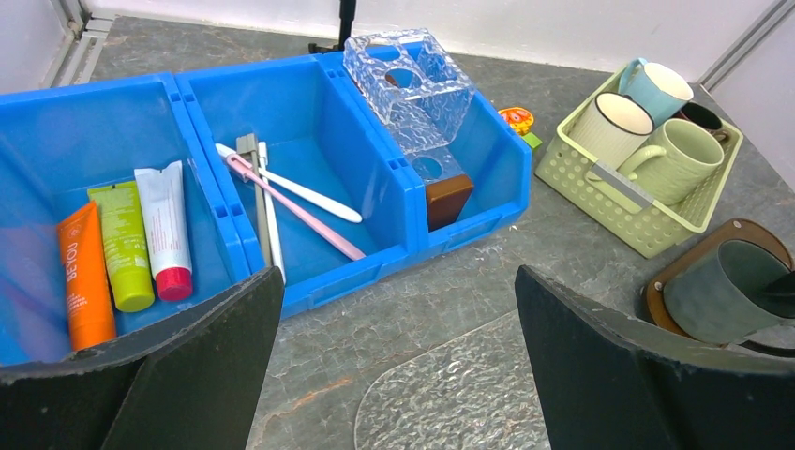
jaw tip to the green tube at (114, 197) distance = 15.0 in
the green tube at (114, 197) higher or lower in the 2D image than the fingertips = higher
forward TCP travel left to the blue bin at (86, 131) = 8.7 in
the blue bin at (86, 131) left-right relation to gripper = left
